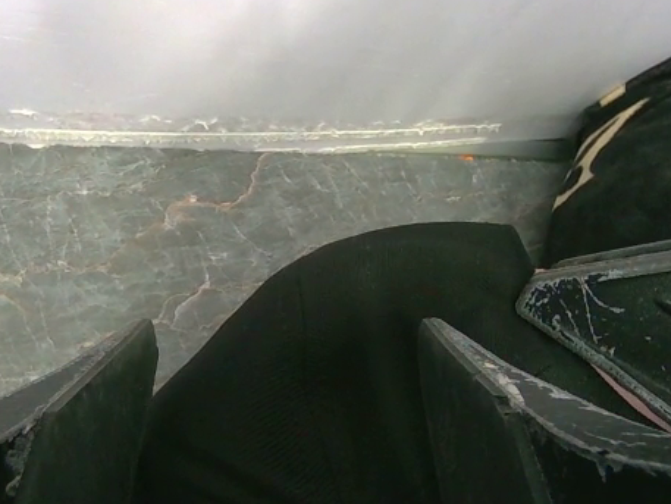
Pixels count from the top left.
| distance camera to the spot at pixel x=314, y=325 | 147 millimetres |
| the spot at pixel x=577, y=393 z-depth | 159 millimetres |
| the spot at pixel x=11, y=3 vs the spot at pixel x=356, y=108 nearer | the spot at pixel x=11, y=3 |
